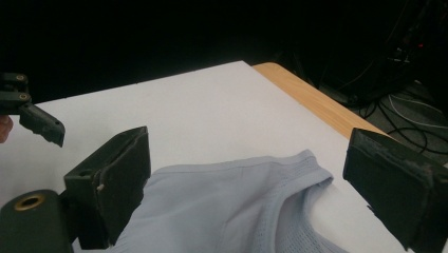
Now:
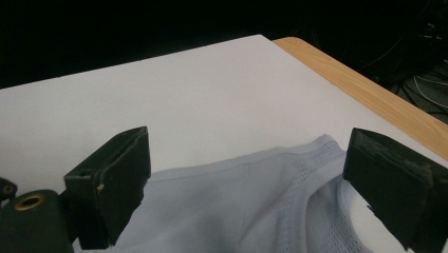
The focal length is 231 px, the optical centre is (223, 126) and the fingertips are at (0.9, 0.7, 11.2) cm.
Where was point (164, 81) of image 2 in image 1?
[158, 102]
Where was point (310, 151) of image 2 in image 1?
[293, 163]
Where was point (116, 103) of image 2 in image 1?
[116, 121]
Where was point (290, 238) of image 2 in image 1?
[265, 227]
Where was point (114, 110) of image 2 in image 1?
[115, 126]
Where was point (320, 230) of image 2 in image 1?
[286, 225]
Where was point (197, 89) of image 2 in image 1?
[187, 108]
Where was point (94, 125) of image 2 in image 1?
[97, 140]
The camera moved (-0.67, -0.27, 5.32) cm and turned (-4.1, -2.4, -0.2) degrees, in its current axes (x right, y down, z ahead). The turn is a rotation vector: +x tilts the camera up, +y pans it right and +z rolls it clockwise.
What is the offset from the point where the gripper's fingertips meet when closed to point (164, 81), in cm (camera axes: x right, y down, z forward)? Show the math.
Same point in image 1: (158, 102)
Lens distortion: small
With the camera's turn undone = (158, 102) rotated by (4.1, 2.4, 0.2) degrees = (168, 85)
Shift in x = 168 - 164 = 4 px, too small to triangulate
Depth by eye: about 35.1 cm
Right of the camera = (x - centre x) * depth / focal length = (164 - 223) * 35.1 / 231 = -9.0 cm
Down from the camera = (y - centre y) * depth / focal length = (81 - 126) * 35.1 / 231 = -6.8 cm
From the fingertips = (right, down, depth) - fingertips = (-9.0, -6.8, 35.1) - (0.9, 0.7, 11.2) = (-9.9, -7.5, 23.9) cm
Between the fingers? no
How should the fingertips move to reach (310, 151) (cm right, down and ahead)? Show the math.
Same point in image 1: (293, 163)
Lens distortion: small
With the camera's turn undone = (293, 163) rotated by (4.1, 2.4, 0.2) degrees = (303, 147)
Shift in x = 303 - 310 = -7 px, too small to triangulate
Depth by eye: about 25.9 cm
Right of the camera = (x - centre x) * depth / focal length = (310 - 223) * 25.9 / 231 = 9.8 cm
Down from the camera = (y - centre y) * depth / focal length = (151 - 126) * 25.9 / 231 = 2.8 cm
From the fingertips = (right, down, depth) - fingertips = (9.8, 2.8, 25.9) - (0.9, 0.7, 11.2) = (8.9, 2.1, 14.7) cm
Between the fingers? no
